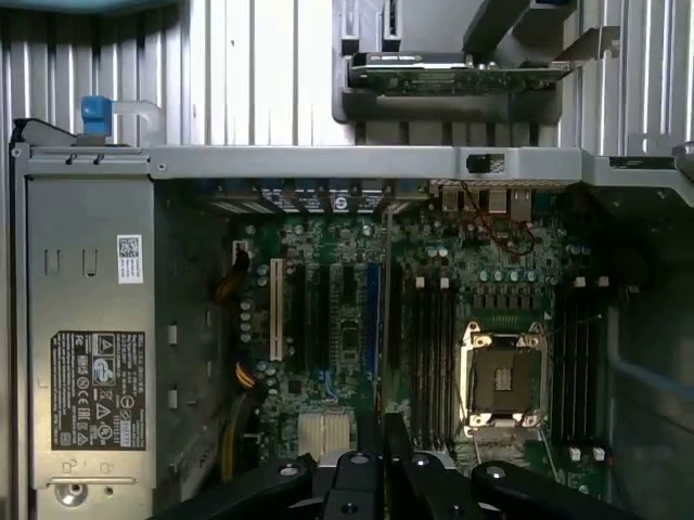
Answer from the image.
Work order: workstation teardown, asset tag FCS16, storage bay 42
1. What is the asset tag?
The asset tag is FCS16.
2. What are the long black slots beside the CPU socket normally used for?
Holding memory modules
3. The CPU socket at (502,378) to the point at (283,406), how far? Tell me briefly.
Around 8 inches, point to point.
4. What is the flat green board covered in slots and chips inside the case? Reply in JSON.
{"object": "motherboard"}
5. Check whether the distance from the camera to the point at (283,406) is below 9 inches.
Nope.
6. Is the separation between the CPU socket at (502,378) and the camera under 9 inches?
Nope.
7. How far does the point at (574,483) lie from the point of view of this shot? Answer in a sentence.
Its depth is about 15 inches.
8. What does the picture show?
An open desktop computer case seen from above, with its motherboard exposed, a gripper at the bottom edge and a circuit card outside the case at the top.
